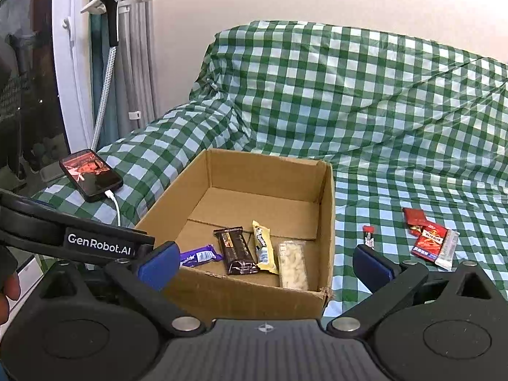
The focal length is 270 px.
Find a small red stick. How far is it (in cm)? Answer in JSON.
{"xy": [368, 235], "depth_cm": 54.8}
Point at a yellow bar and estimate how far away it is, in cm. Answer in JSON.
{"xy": [265, 247], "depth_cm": 44.4}
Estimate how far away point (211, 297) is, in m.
0.316
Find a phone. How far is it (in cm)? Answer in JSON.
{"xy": [90, 174], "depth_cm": 39.8}
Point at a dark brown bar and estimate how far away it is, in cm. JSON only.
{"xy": [237, 249], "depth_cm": 44.9}
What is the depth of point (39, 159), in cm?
181.4
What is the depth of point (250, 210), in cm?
57.5
